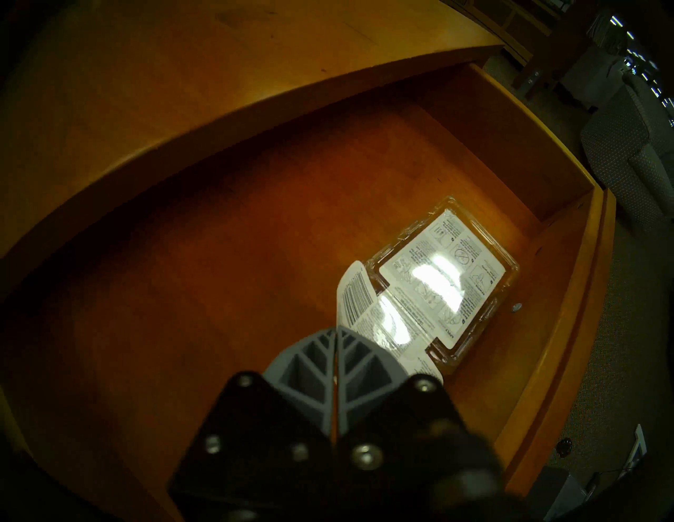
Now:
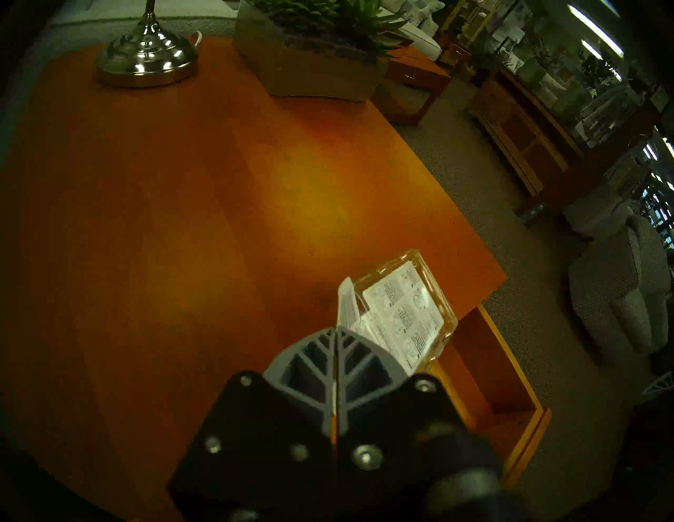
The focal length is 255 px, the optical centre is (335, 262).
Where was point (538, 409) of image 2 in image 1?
[596, 187]
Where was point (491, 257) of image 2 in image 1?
[475, 25]
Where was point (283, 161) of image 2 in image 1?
out of view
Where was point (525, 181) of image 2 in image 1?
[514, 54]
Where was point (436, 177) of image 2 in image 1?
hidden
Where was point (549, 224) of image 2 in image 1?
[549, 95]
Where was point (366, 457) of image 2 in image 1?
on the gripper
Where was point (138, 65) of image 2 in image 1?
out of view
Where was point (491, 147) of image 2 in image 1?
hidden
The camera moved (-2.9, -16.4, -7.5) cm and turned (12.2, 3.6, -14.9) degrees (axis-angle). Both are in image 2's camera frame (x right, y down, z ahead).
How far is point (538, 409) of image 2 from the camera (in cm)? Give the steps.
Same point in image 1: (596, 187)
Lens distortion: too large to triangulate
Depth ~ 29.8 cm
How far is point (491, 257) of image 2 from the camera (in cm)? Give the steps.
Same point in image 1: (475, 25)
Lens distortion: too large to triangulate
Depth ~ 36.9 cm
